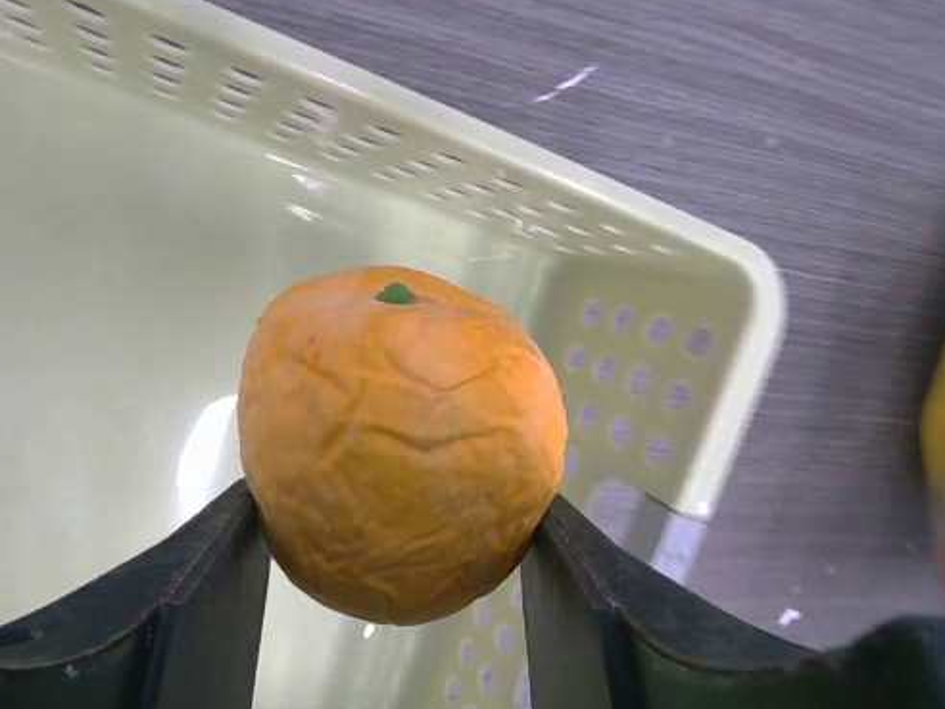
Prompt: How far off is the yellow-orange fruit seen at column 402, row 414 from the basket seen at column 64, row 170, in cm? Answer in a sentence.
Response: The segment joining the basket seen at column 64, row 170 and the yellow-orange fruit seen at column 402, row 414 has a length of 14.6 centimetres.

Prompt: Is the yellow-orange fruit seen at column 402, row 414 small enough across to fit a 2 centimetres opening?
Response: no

